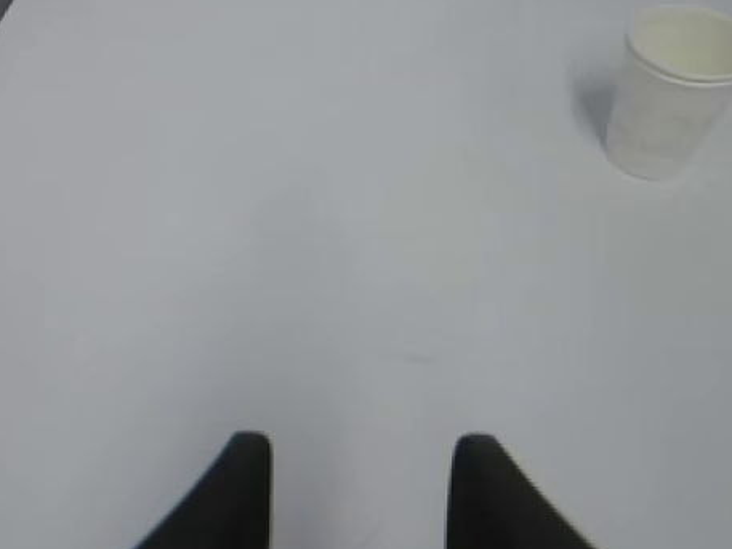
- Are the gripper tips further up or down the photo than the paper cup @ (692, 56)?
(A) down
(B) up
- (A)
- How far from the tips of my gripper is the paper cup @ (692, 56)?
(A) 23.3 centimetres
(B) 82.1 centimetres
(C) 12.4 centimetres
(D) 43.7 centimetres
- (D)
